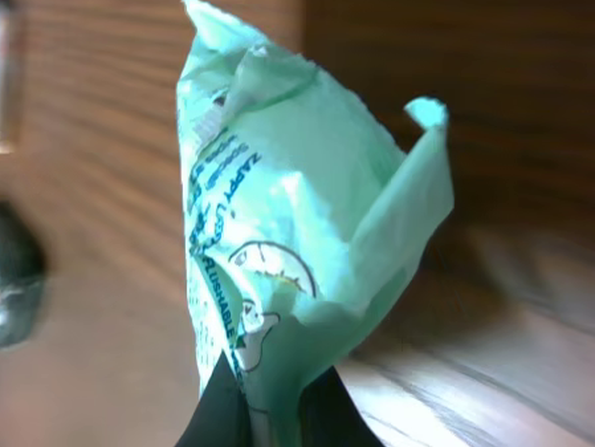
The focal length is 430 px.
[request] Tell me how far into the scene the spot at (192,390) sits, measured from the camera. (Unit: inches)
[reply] 7.3 inches
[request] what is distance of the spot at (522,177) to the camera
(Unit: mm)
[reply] 105 millimetres
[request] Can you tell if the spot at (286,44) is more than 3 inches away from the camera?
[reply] yes
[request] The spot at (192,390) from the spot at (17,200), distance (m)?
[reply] 0.148 metres
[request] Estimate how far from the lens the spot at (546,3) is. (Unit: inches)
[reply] 3.7 inches
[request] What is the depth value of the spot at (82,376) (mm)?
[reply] 235 millimetres
